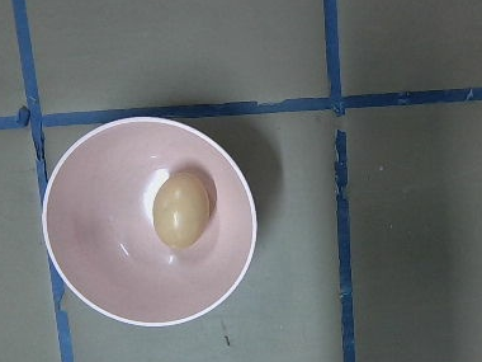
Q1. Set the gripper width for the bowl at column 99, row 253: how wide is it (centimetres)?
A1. 14.8 centimetres

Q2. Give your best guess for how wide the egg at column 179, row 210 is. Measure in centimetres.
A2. 4.5 centimetres

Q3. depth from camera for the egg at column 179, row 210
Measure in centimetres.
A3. 43.7 centimetres

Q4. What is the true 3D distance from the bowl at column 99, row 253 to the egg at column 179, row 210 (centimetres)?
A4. 7.3 centimetres

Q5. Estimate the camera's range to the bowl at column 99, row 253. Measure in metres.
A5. 0.449 metres

